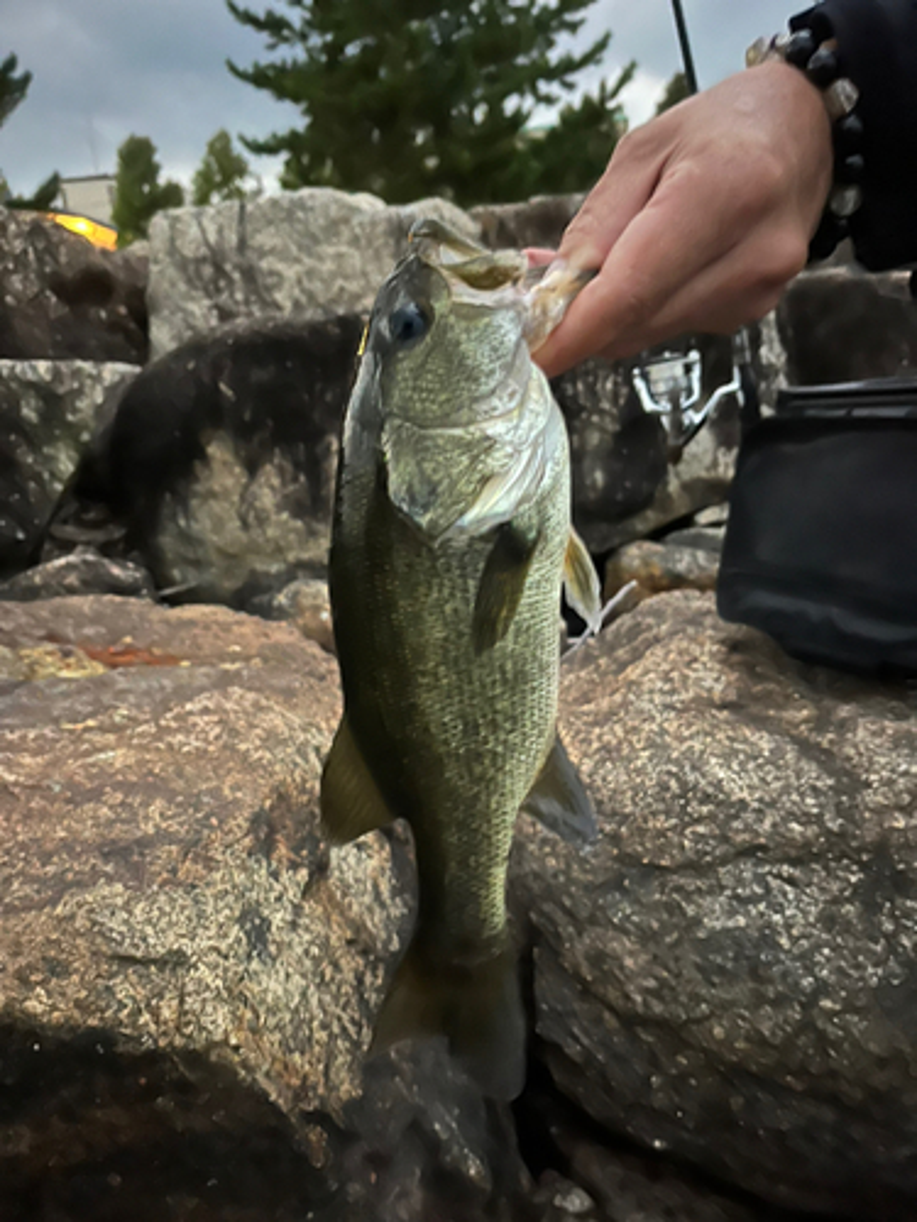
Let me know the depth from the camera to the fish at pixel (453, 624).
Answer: 0.330 m
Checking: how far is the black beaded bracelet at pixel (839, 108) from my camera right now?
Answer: 0.372 m
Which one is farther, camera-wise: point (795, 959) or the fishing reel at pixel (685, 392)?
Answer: the fishing reel at pixel (685, 392)
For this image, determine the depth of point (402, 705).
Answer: 0.337 m
